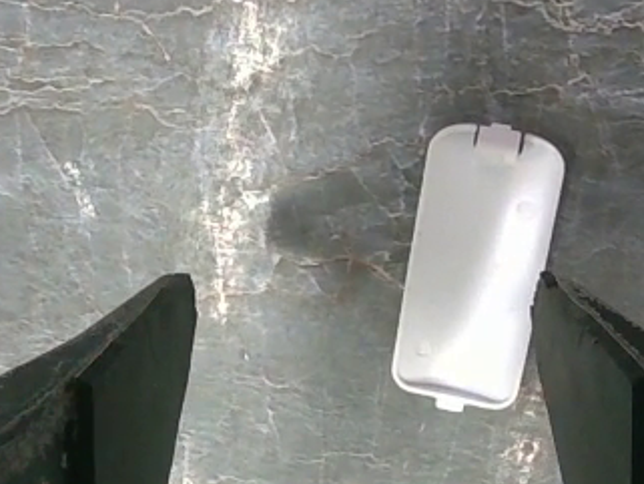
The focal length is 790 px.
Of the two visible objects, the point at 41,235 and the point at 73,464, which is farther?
the point at 41,235

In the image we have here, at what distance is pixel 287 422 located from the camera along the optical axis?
188 mm

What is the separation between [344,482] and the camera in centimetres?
19.0

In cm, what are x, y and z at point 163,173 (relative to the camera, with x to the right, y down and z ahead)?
(-3.5, -1.5, 17.7)

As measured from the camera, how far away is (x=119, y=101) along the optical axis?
0.174 m

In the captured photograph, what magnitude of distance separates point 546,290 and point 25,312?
128 mm

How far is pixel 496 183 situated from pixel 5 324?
126mm

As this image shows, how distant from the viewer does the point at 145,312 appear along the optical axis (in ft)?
0.401

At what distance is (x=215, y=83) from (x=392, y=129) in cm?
3.9

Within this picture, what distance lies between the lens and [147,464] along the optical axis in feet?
0.397

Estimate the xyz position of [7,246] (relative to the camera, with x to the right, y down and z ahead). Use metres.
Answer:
(-0.075, 0.001, 0.193)

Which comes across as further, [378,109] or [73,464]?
[378,109]

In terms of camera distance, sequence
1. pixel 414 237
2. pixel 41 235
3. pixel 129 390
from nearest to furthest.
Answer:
1. pixel 129 390
2. pixel 414 237
3. pixel 41 235

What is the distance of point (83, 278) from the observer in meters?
0.191

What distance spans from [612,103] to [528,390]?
64 millimetres

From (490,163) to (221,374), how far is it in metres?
0.081

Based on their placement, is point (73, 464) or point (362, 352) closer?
point (73, 464)

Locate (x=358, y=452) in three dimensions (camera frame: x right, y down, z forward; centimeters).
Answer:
(0.9, 4.9, 18.6)

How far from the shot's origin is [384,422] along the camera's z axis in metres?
0.182

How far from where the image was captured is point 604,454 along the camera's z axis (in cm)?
10.4

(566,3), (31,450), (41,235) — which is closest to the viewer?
(31,450)

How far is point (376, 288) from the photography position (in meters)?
0.172
